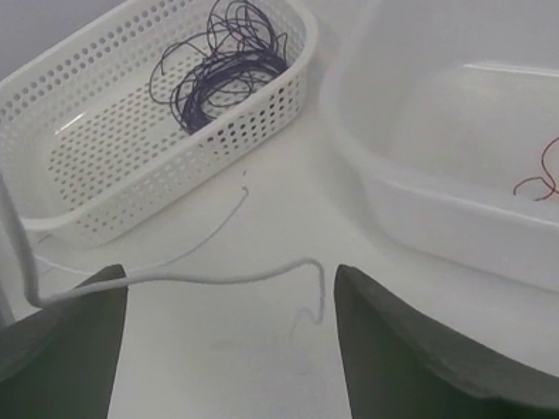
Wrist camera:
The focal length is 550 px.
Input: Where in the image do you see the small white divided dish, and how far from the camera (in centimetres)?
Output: can't see any small white divided dish
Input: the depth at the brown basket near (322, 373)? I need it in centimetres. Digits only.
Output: no brown basket in view
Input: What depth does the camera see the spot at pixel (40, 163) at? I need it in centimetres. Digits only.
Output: 61.8
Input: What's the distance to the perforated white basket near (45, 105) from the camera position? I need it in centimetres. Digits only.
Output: 62.5
